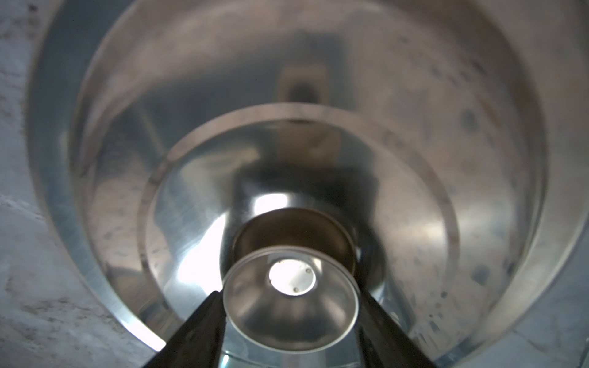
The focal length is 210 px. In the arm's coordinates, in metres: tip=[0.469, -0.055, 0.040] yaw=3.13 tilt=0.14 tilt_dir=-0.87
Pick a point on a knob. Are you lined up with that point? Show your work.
Knob: at (290, 315)
Where the gripper would land: (291, 297)
Error right in the picture: about -0.001 m
Error up in the picture: about -0.008 m
Picture right, in the arm's axes = (cos(yaw), sin(yaw)) = (cos(3.13), sin(3.13)) = (-1.000, 0.012)
Picture up, in the arm's axes = (-sin(yaw), cos(yaw)) = (-0.012, -1.000)
Move = error right * picture right + error up * picture up = -0.001 * (-1.000, 0.012) + (-0.008) * (-0.012, -1.000) = (0.001, 0.008) m
New position = tip + move = (0.469, -0.055) + (0.001, 0.008) = (0.470, -0.047) m
Distance to move = sqrt(0.001^2 + 0.008^2) = 0.008 m
Lined up (within 0.02 m)? 0.008 < 0.02, so yes
